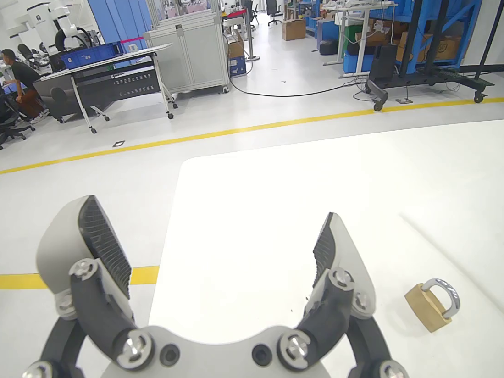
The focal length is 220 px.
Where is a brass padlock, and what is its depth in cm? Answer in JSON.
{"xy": [425, 305], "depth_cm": 22.1}
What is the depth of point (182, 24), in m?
2.52
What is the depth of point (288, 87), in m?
2.71
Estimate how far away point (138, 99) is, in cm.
348.0
